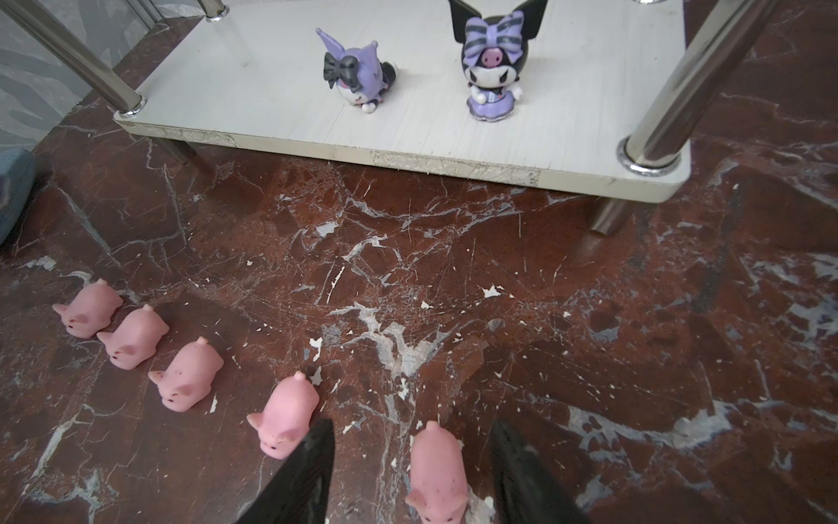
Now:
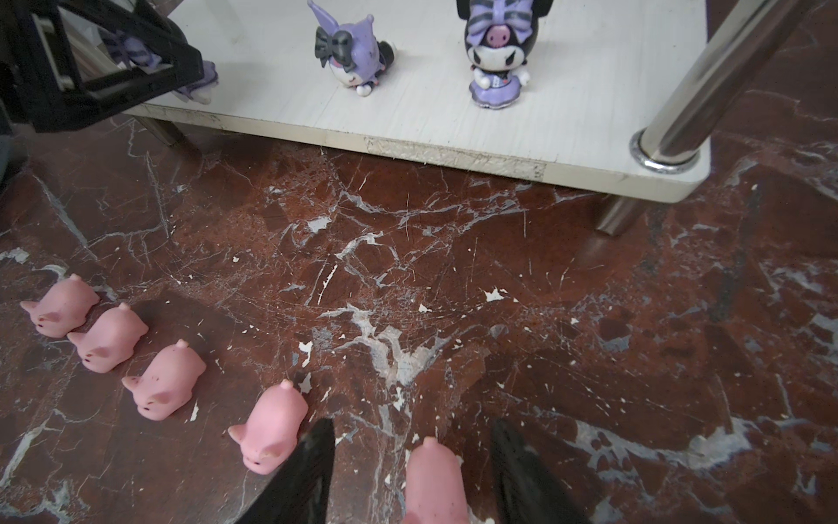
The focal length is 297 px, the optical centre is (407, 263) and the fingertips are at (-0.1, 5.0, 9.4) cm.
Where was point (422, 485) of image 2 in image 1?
[425, 464]
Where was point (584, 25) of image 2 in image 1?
[572, 42]
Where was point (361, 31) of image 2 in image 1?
[366, 55]
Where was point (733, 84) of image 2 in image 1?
[707, 91]
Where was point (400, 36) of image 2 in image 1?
[401, 55]
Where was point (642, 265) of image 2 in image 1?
[630, 261]
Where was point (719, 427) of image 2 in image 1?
[702, 410]
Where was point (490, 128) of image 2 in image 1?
[487, 139]
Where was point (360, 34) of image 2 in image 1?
[365, 58]
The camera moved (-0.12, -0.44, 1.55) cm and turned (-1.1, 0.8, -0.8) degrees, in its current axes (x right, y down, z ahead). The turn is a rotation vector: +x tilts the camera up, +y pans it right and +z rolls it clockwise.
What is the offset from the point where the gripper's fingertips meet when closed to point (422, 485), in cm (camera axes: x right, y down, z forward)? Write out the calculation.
Same point in image 1: (425, 464)
Lens distortion: small
With the camera's turn undone = (425, 464) rotated by (1.1, -0.8, 0.8) degrees = (418, 456)
Parallax in y = 456 - 485 = -29 px
Pixels from centre = 456 - 263 = 193 px
Depth = (focal length × move down - pixels from centre × move ahead) / parallax = (297 × (-0.44) - 193 × 1.55) / (-29) = (-130.68 - 299.15) / (-29) = -429.83 / (-29) = 14.8 cm
Right of the camera ≈ 0.7 cm
Down from the camera ≈ 10.3 cm
From the fingertips = (right, down, depth) - fingertips = (0.7, 10.3, 14.8) - (-0.1, 5.0, 9.4) = (0.8, 5.3, 5.4) cm
Is that point where the fingertips would close? no
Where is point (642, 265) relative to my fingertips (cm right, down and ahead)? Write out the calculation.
Same point in image 1: (630, 261)
Lens distortion: small
With the camera's turn undone = (630, 261) rotated by (1.1, -0.8, 0.8) degrees = (624, 258)
Parallax in x = 624 - 642 = -18 px
Pixels from centre = 624 - 407 = 217 px
Depth = (focal length × move right - pixels from centre × move ahead) / parallax = (297 × (-0.12) - 217 × 1.55) / (-18) = (-35.64 - 336.35) / (-18) = -371.99 / (-18) = 20.7 cm
Right of the camera = (x - centre x) × depth / focal length = (642 - 407) × 20.7 / 297 = 16.4 cm
Down from the camera = (y - centre y) × depth / focal length = (265 - 263) × 20.7 / 297 = 0.1 cm
From the fingertips = (right, down, depth) - fingertips = (16.4, 0.1, 20.7) - (-0.1, 5.0, 9.4) = (16.5, -4.9, 11.3) cm
Is that point where the fingertips would close? no
